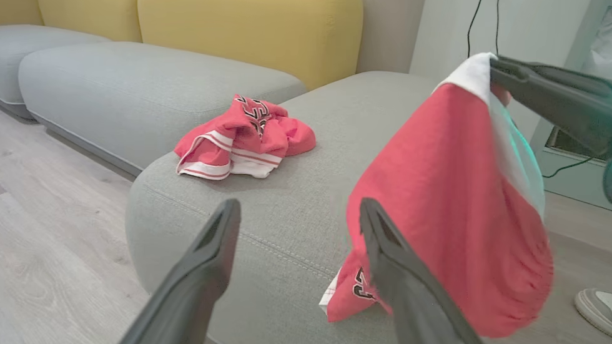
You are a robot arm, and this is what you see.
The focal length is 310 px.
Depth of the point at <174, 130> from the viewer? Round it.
79 centimeters

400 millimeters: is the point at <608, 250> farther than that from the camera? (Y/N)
Y

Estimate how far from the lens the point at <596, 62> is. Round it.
95 centimeters

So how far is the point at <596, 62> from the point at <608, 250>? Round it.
61 centimeters

